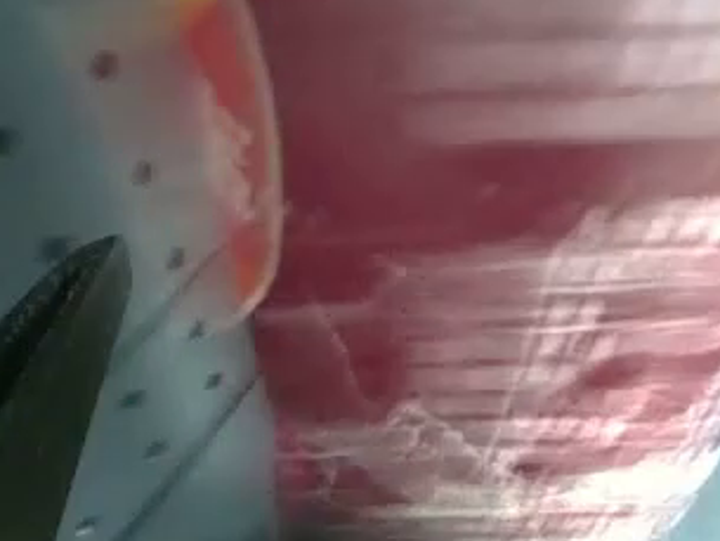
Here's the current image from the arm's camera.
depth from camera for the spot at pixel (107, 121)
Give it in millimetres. 139 millimetres
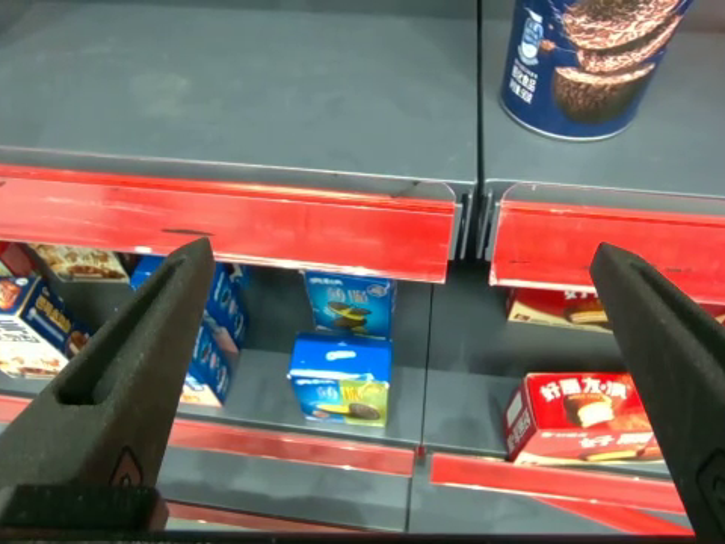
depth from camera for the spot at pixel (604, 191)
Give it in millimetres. 210 millimetres
